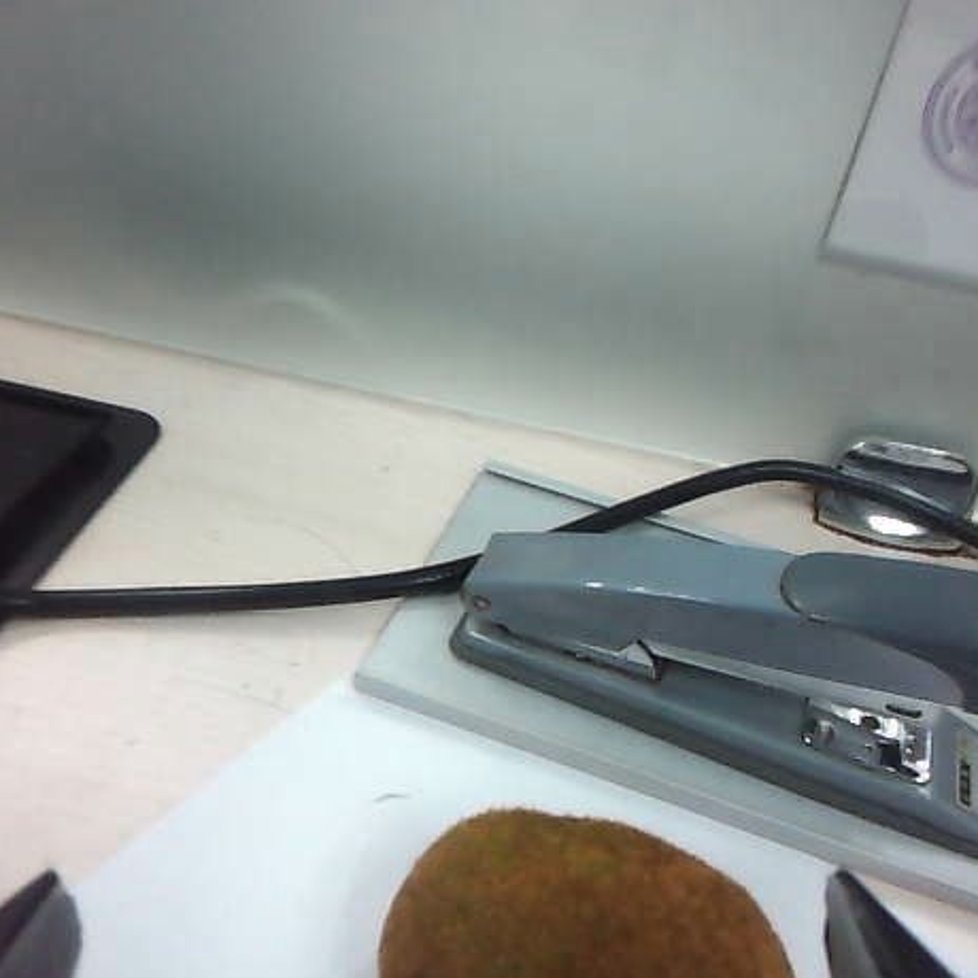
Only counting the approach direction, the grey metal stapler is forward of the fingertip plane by 4.1 inches.
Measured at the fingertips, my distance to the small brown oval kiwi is 2.3 inches.
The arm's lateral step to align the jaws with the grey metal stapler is 2.0 inches to the right.
